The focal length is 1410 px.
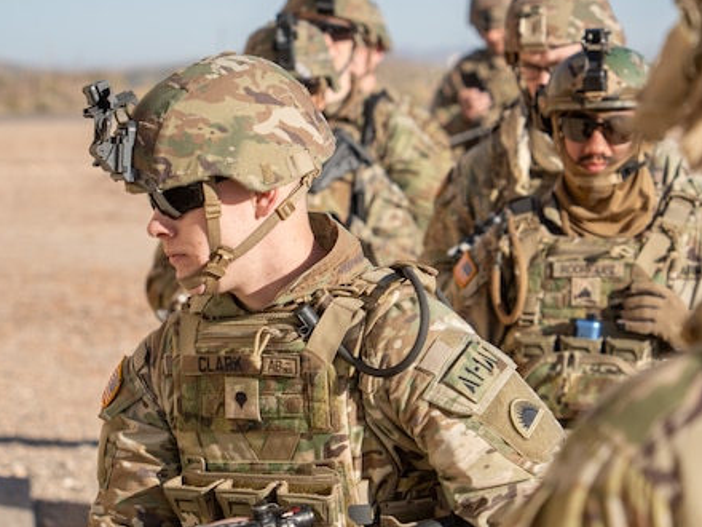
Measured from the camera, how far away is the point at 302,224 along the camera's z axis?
352 cm

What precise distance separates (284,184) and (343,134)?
3791mm

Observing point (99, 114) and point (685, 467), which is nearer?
point (685, 467)

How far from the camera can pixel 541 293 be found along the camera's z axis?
5.10m

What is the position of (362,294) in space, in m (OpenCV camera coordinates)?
(0.03, 0.07, 3.33)

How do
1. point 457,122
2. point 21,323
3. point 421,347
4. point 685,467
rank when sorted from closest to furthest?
point 685,467, point 421,347, point 457,122, point 21,323

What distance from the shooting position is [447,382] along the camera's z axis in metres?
3.13

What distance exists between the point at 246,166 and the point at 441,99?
8.39 metres

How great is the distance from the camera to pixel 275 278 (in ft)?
11.3

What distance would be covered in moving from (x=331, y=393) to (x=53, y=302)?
1323cm

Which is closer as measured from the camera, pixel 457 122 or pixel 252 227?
pixel 252 227

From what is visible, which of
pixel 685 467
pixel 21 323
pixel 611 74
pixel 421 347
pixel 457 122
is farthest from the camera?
pixel 21 323

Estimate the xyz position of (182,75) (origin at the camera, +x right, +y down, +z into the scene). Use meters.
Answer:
(-0.41, -0.46, 3.49)

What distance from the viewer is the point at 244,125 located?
3387 mm

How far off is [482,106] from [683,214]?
589cm

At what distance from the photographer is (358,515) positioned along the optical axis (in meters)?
3.31

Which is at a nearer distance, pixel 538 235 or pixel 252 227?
pixel 252 227

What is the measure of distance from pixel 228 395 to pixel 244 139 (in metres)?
0.61

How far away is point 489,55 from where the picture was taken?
36.7 ft

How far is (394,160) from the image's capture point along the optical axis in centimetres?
779

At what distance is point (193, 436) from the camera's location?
3.47 meters

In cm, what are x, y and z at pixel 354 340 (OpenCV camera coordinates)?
(1, 18, 327)

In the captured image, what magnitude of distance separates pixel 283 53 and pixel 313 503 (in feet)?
14.5
